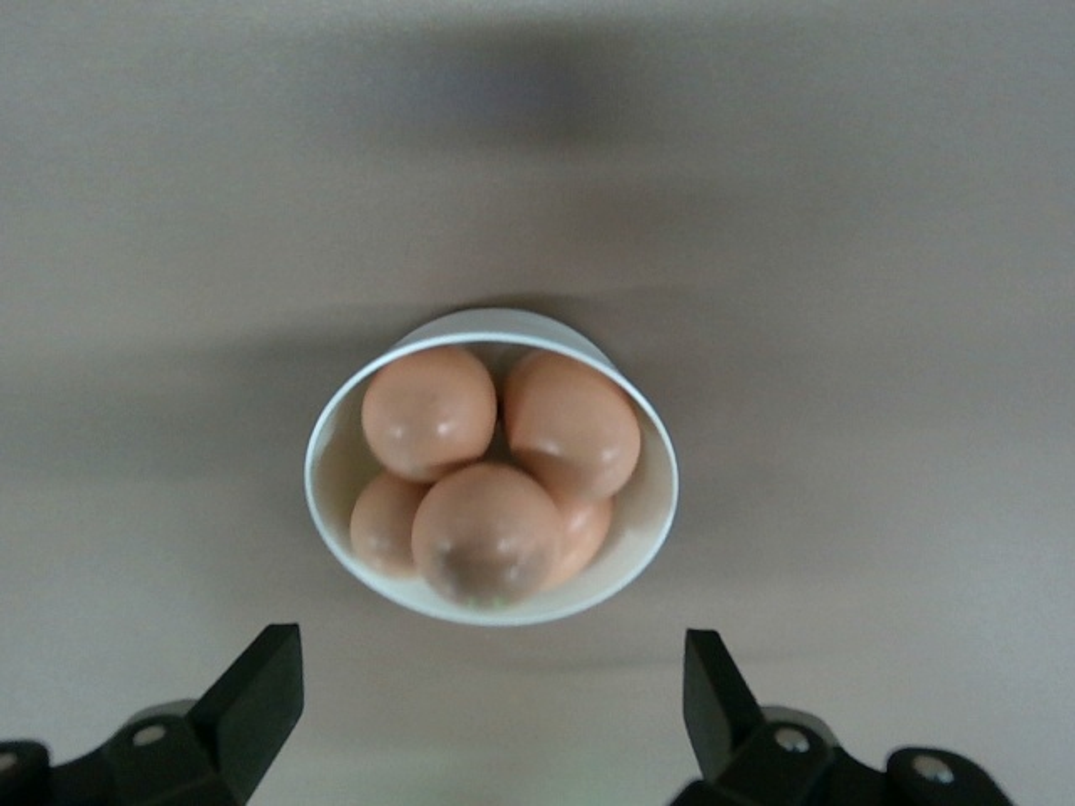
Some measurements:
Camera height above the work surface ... 21.3 cm
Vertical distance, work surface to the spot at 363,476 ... 2.7 cm
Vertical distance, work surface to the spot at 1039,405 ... 0.0 cm
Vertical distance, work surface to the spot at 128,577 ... 0.0 cm
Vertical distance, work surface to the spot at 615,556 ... 4.3 cm
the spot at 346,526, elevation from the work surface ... 4.3 cm
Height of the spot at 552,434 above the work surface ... 4.9 cm
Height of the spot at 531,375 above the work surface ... 3.2 cm
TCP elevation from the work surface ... 10.5 cm
